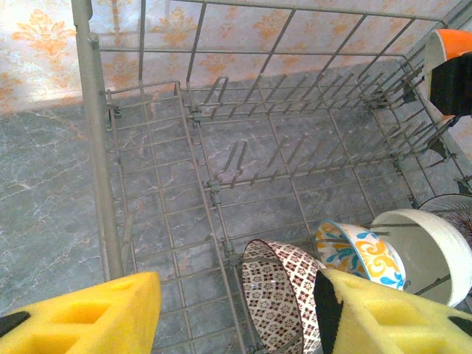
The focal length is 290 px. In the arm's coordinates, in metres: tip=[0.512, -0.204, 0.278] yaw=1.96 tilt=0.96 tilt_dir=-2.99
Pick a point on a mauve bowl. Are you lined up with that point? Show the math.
Mauve bowl: at (284, 302)
Going straight down, the gripper lands at: (162, 312)
Gap right in the picture: about 0.127 m
Gap up in the picture: about 0.011 m
Picture right, in the arm's axes = (cos(yaw), sin(yaw)) = (cos(1.96), sin(1.96)) = (-0.379, 0.925)
Picture up, in the arm's axes = (-sin(yaw), cos(yaw)) = (-0.925, -0.379)
Move = gap right * picture right + gap up * picture up = 0.127 * (-0.379, 0.925) + 0.011 * (-0.925, -0.379) = (-0.058, 0.113) m
Goal = tip + move = (0.512, -0.204) + (-0.058, 0.113) = (0.454, -0.091) m
Distance to move = sqrt((-0.058)^2 + 0.113^2) = 0.127 m
Lined up (within 0.02 m)? 0.127 >= 0.02, so no
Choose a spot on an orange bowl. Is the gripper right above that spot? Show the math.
Orange bowl: at (446, 40)
Going straight down, the gripper lands at: (162, 312)
Gap right in the picture: about 0.275 m
Gap up in the picture: about 0.283 m
Picture right, in the arm's axes = (cos(yaw), sin(yaw)) = (cos(1.96), sin(1.96)) = (-0.379, 0.925)
Picture up, in the arm's axes = (-sin(yaw), cos(yaw)) = (-0.925, -0.379)
Move = gap right * picture right + gap up * picture up = 0.275 * (-0.379, 0.925) + 0.283 * (-0.925, -0.379) = (-0.366, 0.147) m
Goal = tip + move = (0.512, -0.204) + (-0.366, 0.147) = (0.146, -0.057) m
Distance to move = sqrt((-0.366)^2 + 0.147^2) = 0.394 m
Lined up (within 0.02 m)? 0.394 >= 0.02, so no
